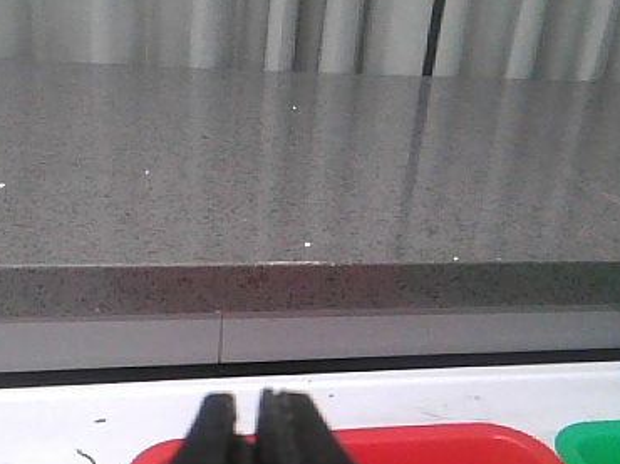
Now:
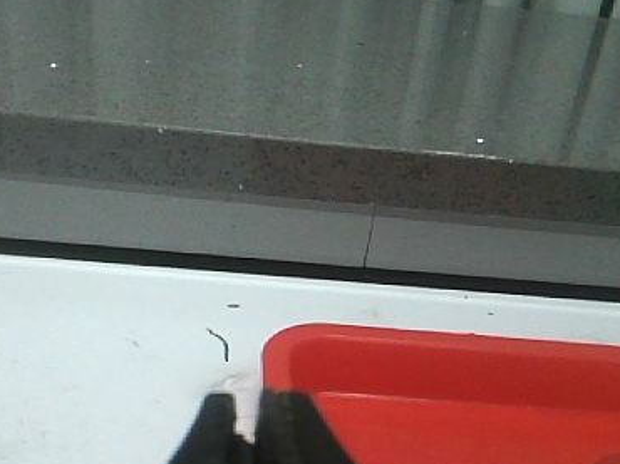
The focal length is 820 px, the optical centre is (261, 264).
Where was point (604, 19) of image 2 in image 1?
[426, 78]
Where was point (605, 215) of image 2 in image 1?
[418, 299]
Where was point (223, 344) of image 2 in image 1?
[92, 463]
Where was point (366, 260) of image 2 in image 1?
[221, 356]
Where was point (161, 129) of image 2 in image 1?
[17, 269]
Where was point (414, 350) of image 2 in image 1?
hidden
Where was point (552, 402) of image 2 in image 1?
out of view
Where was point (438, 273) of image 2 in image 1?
[284, 362]
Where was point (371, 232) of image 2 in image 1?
[222, 331]
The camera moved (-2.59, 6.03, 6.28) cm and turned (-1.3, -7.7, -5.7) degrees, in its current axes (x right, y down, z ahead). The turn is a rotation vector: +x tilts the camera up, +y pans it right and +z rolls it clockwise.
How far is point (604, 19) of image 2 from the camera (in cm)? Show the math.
In image 1: (426, 78)
Lens distortion: small
Corrected for the turn = (426, 78) rotated by (1.3, 7.7, 5.7) degrees = (565, 74)
Shift in y = 74 - 19 = 55 px
Pixels from centre = 74 - 264 = -190 px
Depth = (focal length × move down - pixels from centre × move ahead) / shift = (820 × 6.03 - (-190) × 6.28) / 55 = (4944.6 - (-1193.2)) / 55 = 6137.8 / 55 = 111.6 cm
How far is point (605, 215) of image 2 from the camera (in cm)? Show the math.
In image 1: (418, 299)
Lens distortion: small
Corrected for the turn = (418, 299) rotated by (1.3, 7.7, 5.7) degrees = (532, 303)
Shift in y = 303 - 215 = 88 px
Pixels from centre = 303 - 264 = 39 px
Depth = (focal length × move down - pixels from centre × move ahead) / shift = (820 × 6.03 - 39 × 6.28) / 88 = (4944.6 - 244.92) / 88 = 4699.68 / 88 = 53.4 cm
